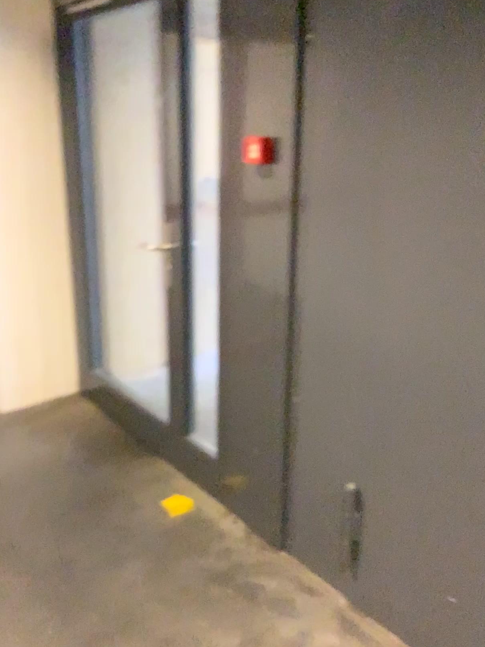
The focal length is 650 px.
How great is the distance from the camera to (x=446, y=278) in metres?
1.74

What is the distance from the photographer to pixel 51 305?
12.3 feet

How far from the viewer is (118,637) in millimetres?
2067

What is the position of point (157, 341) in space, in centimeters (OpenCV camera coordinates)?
(-54, 12, 416)

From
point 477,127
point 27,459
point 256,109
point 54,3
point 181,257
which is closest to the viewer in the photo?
point 477,127

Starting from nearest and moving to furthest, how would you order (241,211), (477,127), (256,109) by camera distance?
(477,127) → (256,109) → (241,211)

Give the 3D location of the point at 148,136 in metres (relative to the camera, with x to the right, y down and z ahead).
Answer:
(-0.55, -1.09, 3.81)

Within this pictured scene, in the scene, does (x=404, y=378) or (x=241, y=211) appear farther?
(x=241, y=211)

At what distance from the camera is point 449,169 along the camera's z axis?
168 centimetres

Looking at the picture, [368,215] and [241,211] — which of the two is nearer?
[368,215]

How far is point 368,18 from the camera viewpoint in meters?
1.82

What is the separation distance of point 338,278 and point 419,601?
1.04m

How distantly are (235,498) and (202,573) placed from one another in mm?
457

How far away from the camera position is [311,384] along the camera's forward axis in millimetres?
2275

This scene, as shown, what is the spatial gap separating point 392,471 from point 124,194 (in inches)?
96.3

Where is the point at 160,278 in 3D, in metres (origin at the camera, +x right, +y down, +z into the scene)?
(-0.51, -0.28, 4.07)

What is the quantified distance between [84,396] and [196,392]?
45.0 inches

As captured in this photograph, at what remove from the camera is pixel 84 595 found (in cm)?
224

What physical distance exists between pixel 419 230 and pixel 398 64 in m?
0.45

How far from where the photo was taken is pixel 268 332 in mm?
2404

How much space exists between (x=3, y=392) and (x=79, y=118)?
1.55m

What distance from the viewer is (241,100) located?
2.31 m

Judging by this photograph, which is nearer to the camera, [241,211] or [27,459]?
[241,211]
